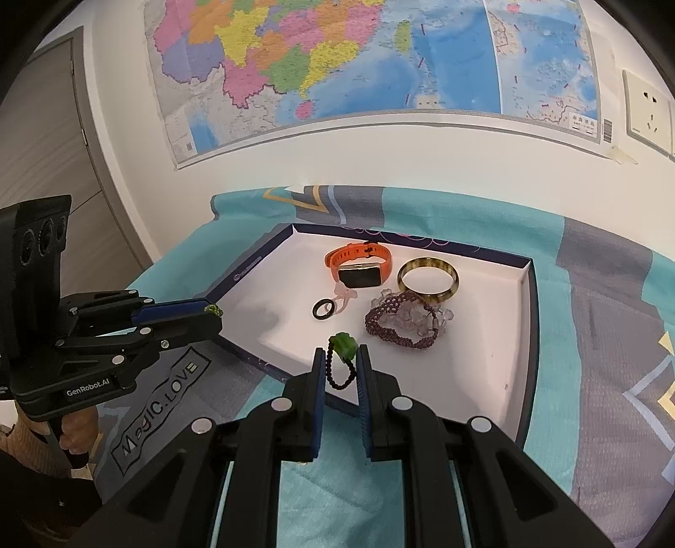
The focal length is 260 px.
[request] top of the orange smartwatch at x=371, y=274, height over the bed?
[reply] 2.4 centimeters
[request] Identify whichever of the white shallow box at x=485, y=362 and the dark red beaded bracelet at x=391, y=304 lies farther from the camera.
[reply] the dark red beaded bracelet
